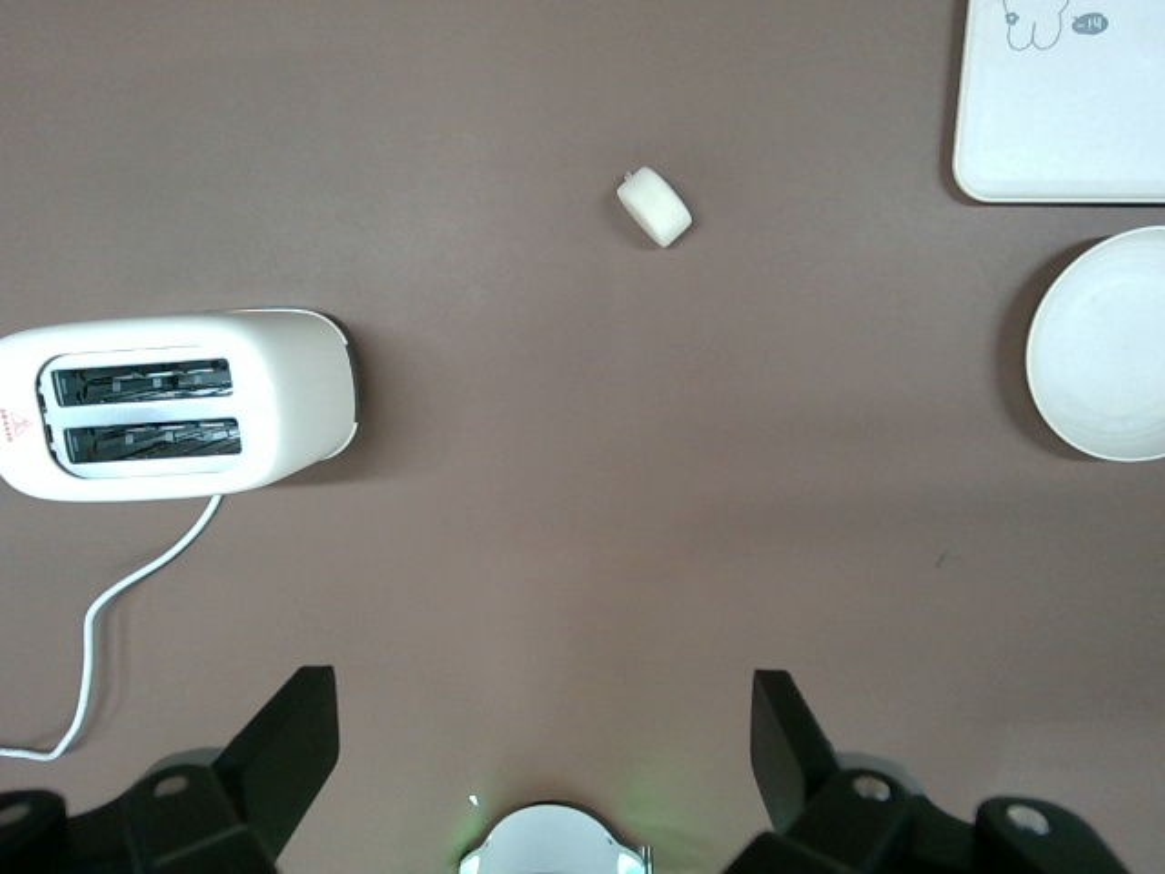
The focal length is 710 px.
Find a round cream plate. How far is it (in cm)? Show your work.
Position in the image: (1102, 346)
Opposite edges: (1094, 246), (1094, 457)
Size in pixels = 457 - 246 = 211 px
Physical size: about 18.3 cm
Distance = focal length * physical size / size in pixels = 710 * 18.3 / 211 = 61.6 cm
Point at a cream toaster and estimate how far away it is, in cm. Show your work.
Position in the image: (173, 405)
Opposite edges: (178, 315), (178, 497)
Size in pixels = 497 - 315 = 182 px
Physical size: about 13.2 cm
Distance = focal length * physical size / size in pixels = 710 * 13.2 / 182 = 51.5 cm
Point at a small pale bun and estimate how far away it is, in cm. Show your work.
Position in the image: (652, 204)
Opposite edges: (624, 176), (682, 234)
Size in pixels = sqrt((682 - 624)^2 + (234 - 176)^2) = 82 px
Physical size: about 6.8 cm
Distance = focal length * physical size / size in pixels = 710 * 6.8 / 82 = 58.9 cm
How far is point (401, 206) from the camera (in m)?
0.614
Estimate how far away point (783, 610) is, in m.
0.673
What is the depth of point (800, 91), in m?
0.589
